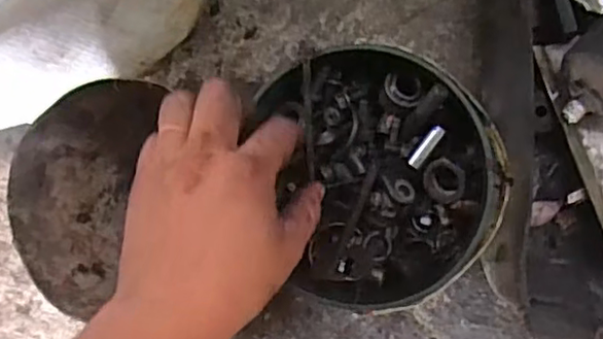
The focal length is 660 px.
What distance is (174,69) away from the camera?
0.672 meters

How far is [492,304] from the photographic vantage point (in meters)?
0.601

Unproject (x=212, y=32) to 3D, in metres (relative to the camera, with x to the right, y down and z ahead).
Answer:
(-0.086, -0.134, 0.662)

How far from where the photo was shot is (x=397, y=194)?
1.504 ft

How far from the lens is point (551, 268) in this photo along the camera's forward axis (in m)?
0.573

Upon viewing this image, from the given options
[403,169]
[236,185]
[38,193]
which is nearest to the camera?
[236,185]

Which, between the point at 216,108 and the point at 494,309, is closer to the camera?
the point at 216,108

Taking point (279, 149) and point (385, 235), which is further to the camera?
point (385, 235)

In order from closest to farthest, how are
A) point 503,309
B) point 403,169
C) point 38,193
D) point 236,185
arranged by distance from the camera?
point 236,185, point 403,169, point 38,193, point 503,309

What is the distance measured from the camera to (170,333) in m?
0.328

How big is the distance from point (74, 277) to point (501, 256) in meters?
0.335

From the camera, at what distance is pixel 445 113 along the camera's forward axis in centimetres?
45.5

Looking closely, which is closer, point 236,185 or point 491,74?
point 236,185

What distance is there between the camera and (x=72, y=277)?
51.8cm

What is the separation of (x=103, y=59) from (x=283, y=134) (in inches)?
10.56

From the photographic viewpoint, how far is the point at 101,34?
575 mm

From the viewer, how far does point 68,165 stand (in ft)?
1.827

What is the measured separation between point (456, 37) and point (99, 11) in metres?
0.312

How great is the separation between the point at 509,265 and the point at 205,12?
0.377 metres

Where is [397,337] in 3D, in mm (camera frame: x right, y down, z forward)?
(92, 160, 623)

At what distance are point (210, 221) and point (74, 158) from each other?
0.248 meters

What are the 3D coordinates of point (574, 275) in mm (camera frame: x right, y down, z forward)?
(243, 94, 569)

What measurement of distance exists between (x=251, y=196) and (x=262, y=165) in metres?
0.019
